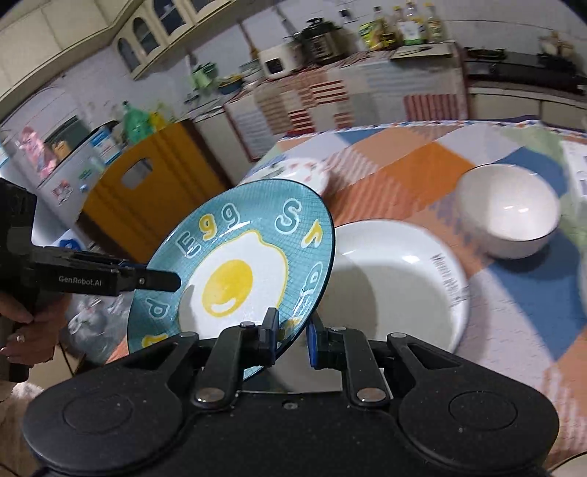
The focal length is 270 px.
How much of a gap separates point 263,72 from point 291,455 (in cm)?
187.7

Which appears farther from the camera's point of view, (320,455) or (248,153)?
(248,153)

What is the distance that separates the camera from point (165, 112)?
211.8 centimetres

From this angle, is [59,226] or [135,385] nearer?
[135,385]

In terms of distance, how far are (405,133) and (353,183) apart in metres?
0.177

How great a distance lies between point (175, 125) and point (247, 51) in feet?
4.659

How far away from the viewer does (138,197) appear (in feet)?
1.999

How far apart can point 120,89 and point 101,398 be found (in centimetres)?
269.4

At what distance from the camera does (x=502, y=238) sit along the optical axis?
0.588 ft

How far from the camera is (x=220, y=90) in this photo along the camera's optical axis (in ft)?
5.501

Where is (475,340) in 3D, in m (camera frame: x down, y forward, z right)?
(0.075, 0.193, 0.164)

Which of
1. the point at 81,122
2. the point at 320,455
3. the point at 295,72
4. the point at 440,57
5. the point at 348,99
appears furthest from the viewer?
the point at 81,122

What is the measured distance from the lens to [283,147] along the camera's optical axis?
0.633m

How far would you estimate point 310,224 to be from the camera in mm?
180

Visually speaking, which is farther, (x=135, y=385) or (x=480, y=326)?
(x=480, y=326)

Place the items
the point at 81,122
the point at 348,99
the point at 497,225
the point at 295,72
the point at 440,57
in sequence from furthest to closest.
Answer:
the point at 81,122 > the point at 295,72 > the point at 348,99 > the point at 440,57 > the point at 497,225

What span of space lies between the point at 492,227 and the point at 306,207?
0.226 m

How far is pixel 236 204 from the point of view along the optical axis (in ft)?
0.773

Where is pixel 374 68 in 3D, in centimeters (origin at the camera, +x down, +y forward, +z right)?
(-82.9, 96.6, 37.6)

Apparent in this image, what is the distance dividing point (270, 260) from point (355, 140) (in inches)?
16.70

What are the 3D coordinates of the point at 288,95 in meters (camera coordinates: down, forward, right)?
(-0.851, 1.287, -0.002)

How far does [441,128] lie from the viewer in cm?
42.3

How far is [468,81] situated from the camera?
806 millimetres
